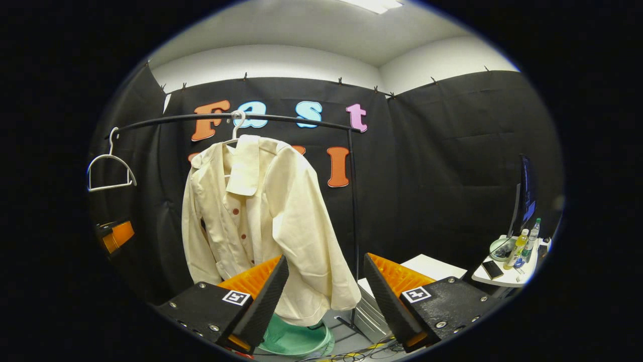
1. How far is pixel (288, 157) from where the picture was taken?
0.33 m
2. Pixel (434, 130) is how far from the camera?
0.93 m
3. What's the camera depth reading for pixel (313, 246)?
0.31 m
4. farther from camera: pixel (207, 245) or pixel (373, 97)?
pixel (373, 97)
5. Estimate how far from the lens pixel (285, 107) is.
1.00 m
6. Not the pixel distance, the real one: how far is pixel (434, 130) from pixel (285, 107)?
1.13 m
